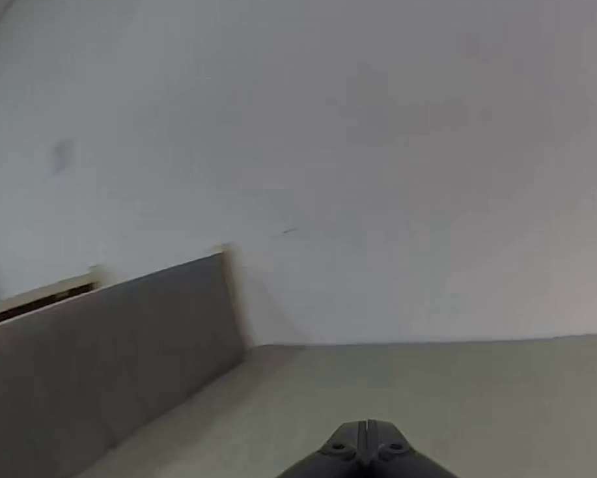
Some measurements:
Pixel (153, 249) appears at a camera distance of 59 in.
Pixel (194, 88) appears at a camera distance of 51 in.
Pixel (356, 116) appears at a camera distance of 41 in.
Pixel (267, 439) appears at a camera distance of 27 in.
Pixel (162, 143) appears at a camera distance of 55 in.
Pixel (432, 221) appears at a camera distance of 39 in.
